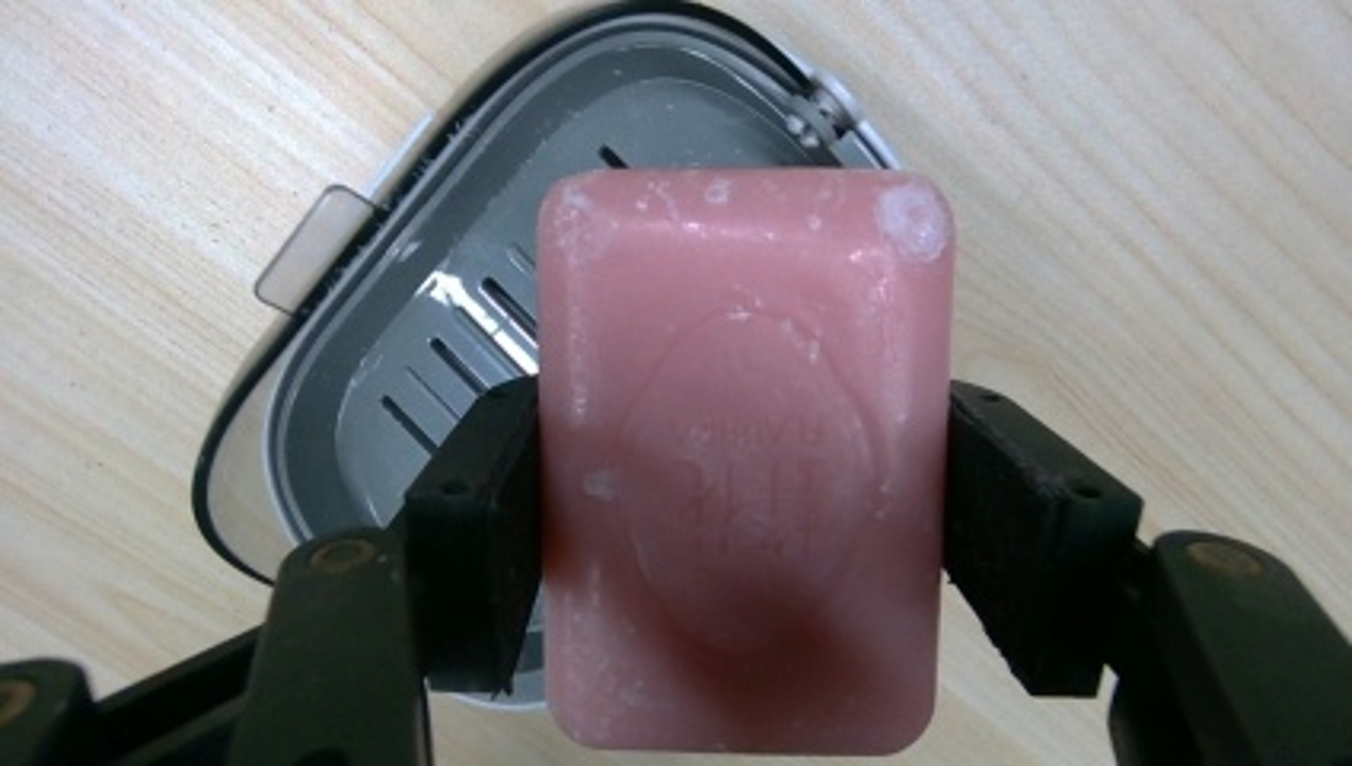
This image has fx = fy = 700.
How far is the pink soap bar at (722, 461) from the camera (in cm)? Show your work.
Actual span ≈ 4.8 cm
Endpoints: (546, 461), (942, 461)
Span in pixels = 942 − 546 = 396 px
Distance from the camera = focal length × actual span ÷ span in pixels = 700 × 4.8 ÷ 396 = 8.5 cm
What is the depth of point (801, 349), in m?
0.080
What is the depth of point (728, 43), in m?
0.144
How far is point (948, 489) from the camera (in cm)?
8.9
